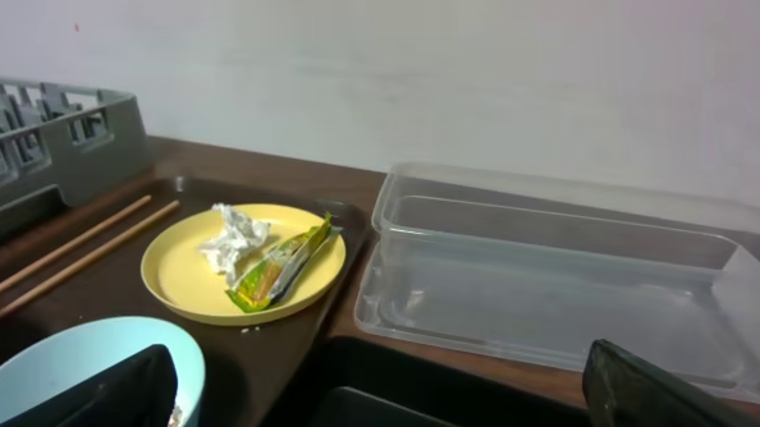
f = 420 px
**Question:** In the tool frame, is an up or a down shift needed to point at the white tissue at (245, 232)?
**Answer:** down

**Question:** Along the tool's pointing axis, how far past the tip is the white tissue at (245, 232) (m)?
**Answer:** 0.289 meters

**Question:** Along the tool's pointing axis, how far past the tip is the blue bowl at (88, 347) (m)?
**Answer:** 0.132 meters

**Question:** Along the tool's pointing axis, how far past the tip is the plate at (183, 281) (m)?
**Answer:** 0.249 meters

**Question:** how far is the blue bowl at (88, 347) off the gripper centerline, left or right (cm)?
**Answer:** 17.9 centimeters left

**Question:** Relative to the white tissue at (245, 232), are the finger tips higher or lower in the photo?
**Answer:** lower

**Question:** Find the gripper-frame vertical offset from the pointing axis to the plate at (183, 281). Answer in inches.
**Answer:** 5.1 inches down

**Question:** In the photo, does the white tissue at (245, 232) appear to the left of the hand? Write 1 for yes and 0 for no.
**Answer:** 1

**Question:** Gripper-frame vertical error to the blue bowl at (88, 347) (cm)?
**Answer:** 10.5 centimeters down

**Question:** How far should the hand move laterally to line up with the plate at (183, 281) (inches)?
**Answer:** 6.8 inches left

